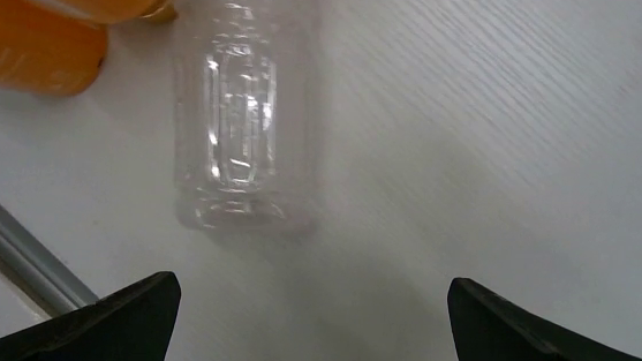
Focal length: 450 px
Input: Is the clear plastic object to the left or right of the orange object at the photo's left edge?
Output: right
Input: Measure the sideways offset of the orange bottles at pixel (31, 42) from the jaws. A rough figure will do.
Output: left by 127 millimeters
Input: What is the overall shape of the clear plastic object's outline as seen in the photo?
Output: rectangular
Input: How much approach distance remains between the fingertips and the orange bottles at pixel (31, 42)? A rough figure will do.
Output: 110 millimeters
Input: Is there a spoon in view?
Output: No, there's no spoon
